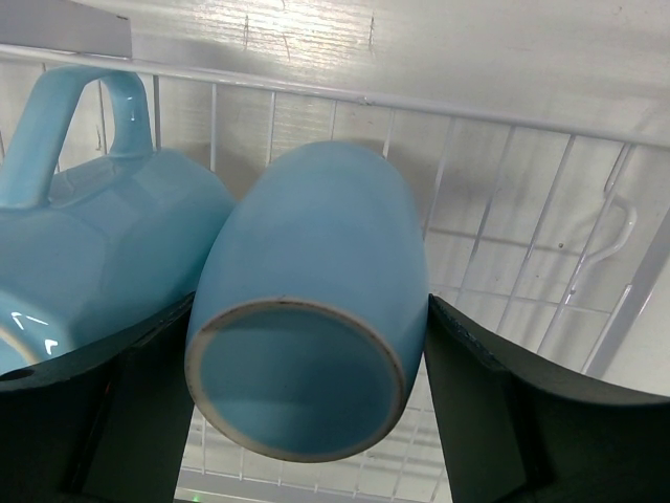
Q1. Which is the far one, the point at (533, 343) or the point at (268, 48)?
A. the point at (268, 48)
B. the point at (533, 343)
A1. B

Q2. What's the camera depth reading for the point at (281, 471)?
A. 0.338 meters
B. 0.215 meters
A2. A

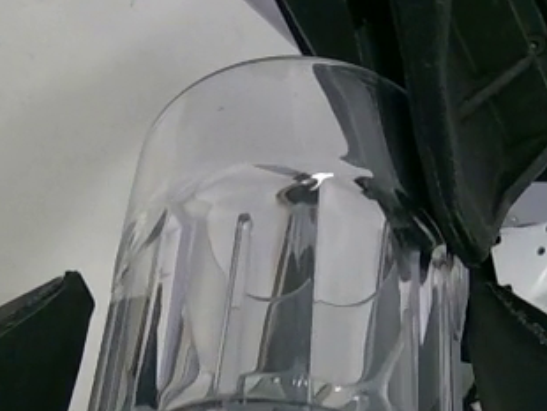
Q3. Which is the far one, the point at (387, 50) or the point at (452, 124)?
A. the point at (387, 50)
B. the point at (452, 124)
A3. A

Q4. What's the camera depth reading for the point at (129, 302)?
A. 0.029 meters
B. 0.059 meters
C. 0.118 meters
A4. C

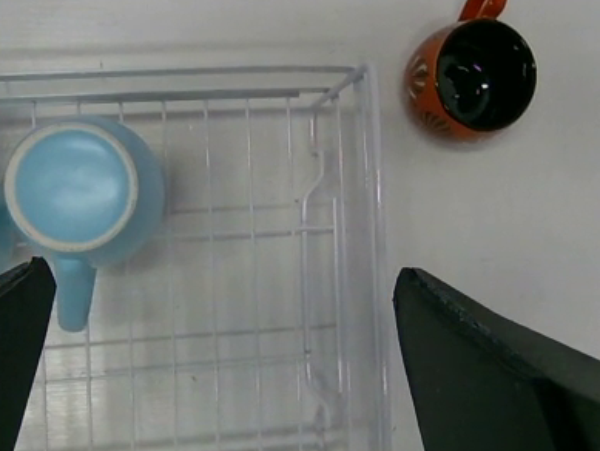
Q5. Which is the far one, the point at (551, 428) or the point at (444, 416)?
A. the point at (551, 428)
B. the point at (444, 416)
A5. B

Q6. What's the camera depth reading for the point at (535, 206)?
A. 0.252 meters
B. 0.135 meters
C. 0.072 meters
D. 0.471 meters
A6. D

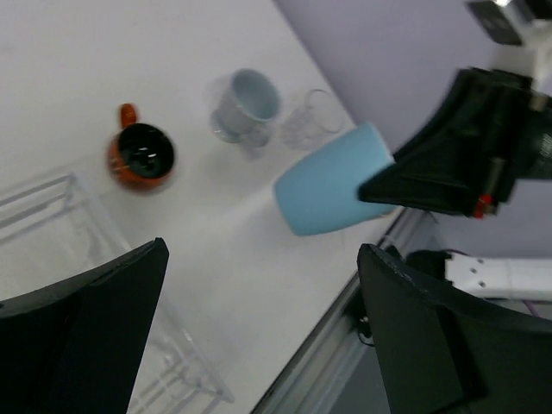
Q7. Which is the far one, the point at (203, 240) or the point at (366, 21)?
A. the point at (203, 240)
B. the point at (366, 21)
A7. B

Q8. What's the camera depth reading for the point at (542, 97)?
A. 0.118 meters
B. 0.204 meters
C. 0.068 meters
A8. B

